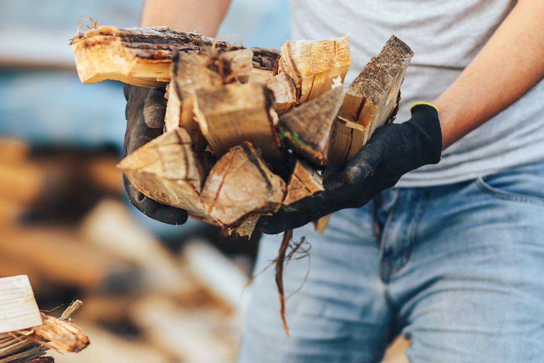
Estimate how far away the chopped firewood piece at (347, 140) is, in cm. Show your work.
Opposite edges: (349, 119), (335, 170)
Physical size ≈ 6.1 cm
Apparent size = √((349 - 335)² + (170 - 119)²) = 53 px
Focal length ≈ 1750 px
Depth = focal length · physical size / apparent size = 1750 · 6.1 / 53 = 201.4 cm
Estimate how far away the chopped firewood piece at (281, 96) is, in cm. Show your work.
Opposite edges: (274, 75), (287, 112)
Physical size ≈ 4.4 cm
Apparent size = √((287 - 274)² + (112 - 75)²) = 39 px
Depth = focal length · physical size / apparent size = 1750 · 4.4 / 39 = 197.4 cm
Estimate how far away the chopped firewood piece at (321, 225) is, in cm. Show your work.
Opposite edges: (328, 214), (319, 233)
Physical size ≈ 2.6 cm
Apparent size = √((328 - 319)² + (233 - 214)²) = 21 px
Depth = focal length · physical size / apparent size = 1750 · 2.6 / 21 = 216.7 cm
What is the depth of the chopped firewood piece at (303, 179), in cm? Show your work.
Opposite edges: (297, 159), (297, 201)
Physical size ≈ 4.6 cm
Apparent size = 201 - 159 = 42 px
Depth = focal length · physical size / apparent size = 1750 · 4.6 / 42 = 191.7 cm
